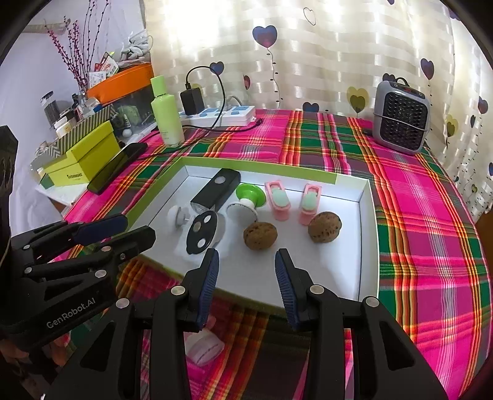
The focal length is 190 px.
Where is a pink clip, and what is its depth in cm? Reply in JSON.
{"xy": [281, 209], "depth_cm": 17.9}
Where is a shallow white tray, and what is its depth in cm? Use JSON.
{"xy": [344, 266], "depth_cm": 14.8}
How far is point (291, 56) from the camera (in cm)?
34.7
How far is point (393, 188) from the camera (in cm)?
20.5
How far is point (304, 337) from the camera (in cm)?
11.2
